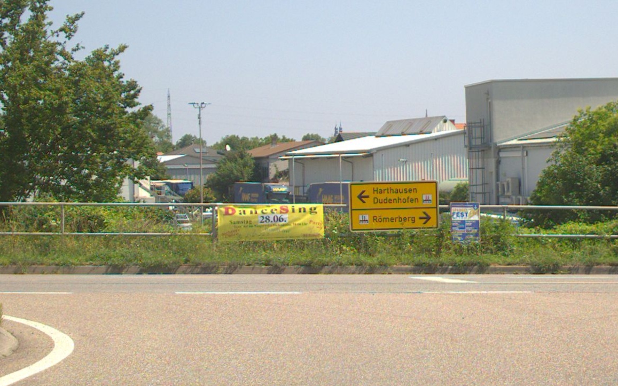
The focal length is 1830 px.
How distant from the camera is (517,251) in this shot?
37.2m

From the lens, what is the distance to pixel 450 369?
43.7 ft

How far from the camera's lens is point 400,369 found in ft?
43.9

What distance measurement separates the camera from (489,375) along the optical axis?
12877mm

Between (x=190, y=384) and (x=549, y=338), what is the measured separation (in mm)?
4496

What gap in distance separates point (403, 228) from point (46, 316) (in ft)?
62.7

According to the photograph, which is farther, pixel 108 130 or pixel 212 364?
pixel 108 130

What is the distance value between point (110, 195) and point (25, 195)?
6.27 feet

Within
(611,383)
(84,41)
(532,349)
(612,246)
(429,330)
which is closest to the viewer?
(611,383)

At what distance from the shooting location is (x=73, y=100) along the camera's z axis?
37.8 m

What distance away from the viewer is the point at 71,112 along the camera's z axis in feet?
125

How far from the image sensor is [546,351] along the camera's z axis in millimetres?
14718

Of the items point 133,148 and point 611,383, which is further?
point 133,148

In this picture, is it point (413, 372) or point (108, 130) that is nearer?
point (413, 372)

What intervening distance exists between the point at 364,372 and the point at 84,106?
25519 mm

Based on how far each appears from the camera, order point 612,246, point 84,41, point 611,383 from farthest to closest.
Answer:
point 84,41 → point 612,246 → point 611,383

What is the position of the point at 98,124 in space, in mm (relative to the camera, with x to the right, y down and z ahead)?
(-4533, -1477, 39544)

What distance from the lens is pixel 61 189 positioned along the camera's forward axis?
40.5 m

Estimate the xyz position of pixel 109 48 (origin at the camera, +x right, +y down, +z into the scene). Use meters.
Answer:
(-4.59, -3.31, 42.25)

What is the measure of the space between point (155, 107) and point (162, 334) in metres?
24.8

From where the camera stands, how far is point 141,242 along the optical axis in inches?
1443

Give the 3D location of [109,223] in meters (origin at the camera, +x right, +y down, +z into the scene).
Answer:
(-4.12, 0.63, 38.09)

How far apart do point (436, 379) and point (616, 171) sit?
126 feet
